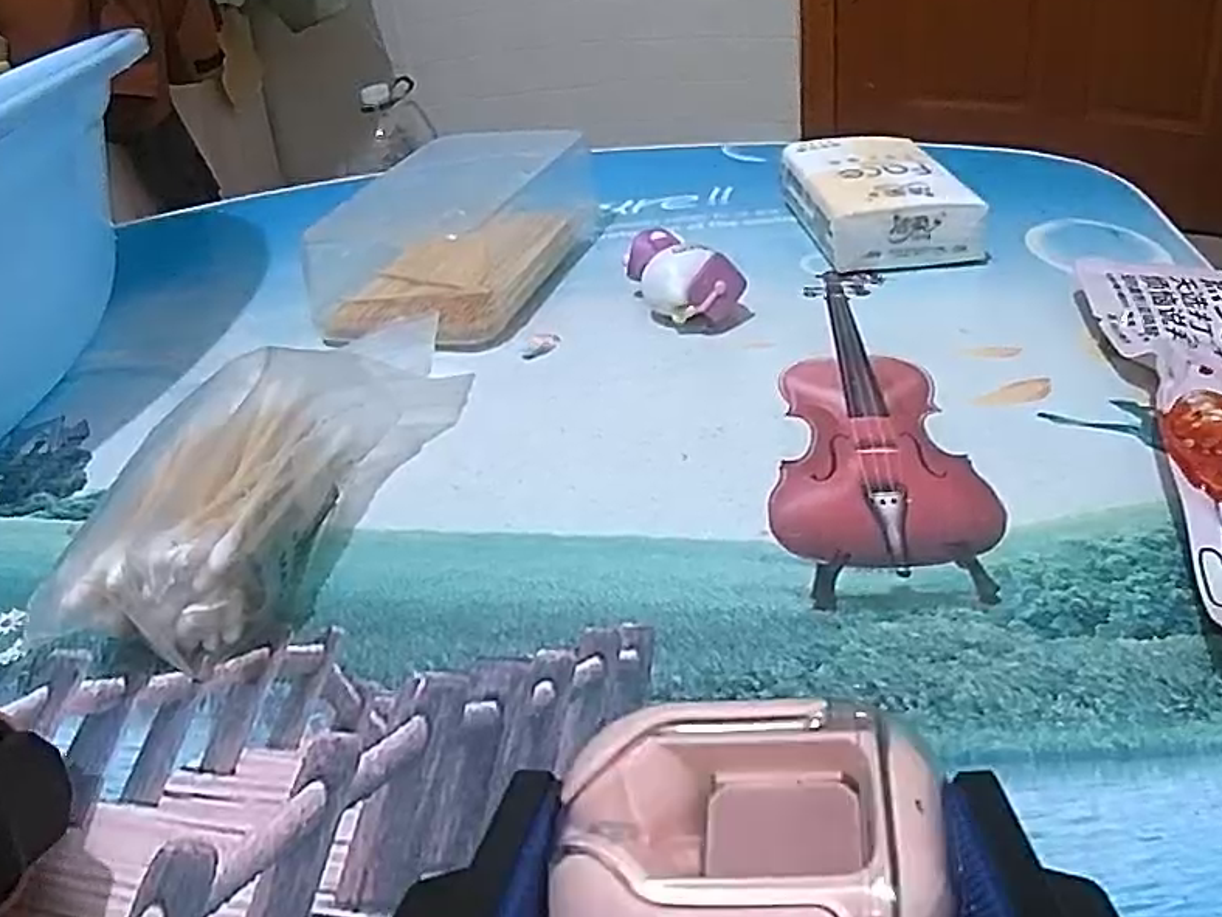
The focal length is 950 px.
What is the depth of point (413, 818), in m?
0.133
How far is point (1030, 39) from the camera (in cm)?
136.3
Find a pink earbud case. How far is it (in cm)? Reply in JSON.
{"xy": [740, 902], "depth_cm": 9.5}
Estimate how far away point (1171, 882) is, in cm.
12.0
